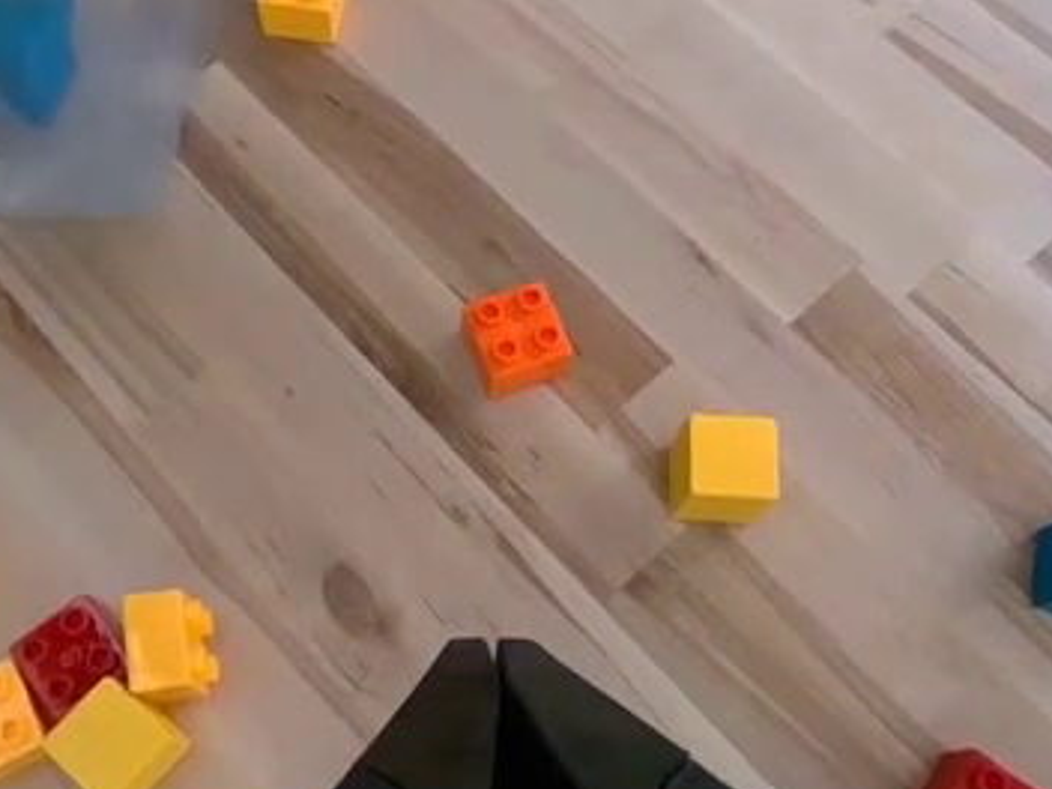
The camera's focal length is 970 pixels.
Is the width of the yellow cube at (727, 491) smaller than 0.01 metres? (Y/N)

N

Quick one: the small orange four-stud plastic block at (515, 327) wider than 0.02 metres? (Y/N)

Y

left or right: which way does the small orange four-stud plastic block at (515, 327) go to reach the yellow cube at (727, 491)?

right

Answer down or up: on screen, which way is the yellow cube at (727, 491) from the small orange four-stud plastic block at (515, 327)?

down

